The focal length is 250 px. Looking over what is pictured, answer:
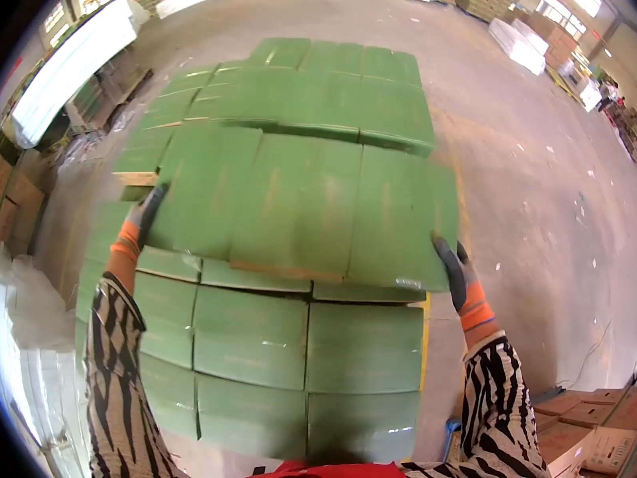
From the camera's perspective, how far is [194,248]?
36.9 centimetres

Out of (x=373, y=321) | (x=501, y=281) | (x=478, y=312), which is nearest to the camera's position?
(x=478, y=312)

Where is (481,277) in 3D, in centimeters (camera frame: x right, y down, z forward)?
(108.6, 25.7, 136.5)

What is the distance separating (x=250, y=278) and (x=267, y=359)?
0.562 feet

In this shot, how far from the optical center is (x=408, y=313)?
1.556ft

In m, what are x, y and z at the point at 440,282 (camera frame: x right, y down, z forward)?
(0.204, 0.073, 0.372)

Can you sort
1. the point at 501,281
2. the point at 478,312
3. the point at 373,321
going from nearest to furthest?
1. the point at 478,312
2. the point at 373,321
3. the point at 501,281

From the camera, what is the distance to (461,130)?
179.4 cm

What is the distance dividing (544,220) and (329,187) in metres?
2.353

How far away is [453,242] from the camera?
0.388 meters

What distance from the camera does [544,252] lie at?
140.8 centimetres

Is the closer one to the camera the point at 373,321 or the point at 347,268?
the point at 347,268

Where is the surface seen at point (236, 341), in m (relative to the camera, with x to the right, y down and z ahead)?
(-0.174, 0.210, 0.460)

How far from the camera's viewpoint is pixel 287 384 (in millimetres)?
435

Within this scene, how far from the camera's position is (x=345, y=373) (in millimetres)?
427

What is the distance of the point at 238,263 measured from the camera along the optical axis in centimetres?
37.4

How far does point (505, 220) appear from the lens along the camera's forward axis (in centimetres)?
146.0

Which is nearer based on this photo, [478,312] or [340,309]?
[478,312]

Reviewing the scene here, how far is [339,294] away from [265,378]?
0.775 feet

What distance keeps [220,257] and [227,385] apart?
28.8cm

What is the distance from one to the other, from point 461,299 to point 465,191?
4.921 feet

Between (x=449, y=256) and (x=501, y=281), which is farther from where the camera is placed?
(x=501, y=281)

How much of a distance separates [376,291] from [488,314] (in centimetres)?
22.2
